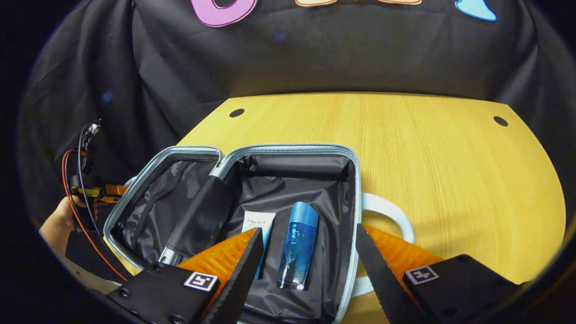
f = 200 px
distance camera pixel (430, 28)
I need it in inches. 12.2 inches
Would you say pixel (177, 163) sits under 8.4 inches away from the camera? no
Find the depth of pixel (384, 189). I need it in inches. 12.1 inches
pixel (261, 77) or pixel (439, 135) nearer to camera pixel (439, 135)
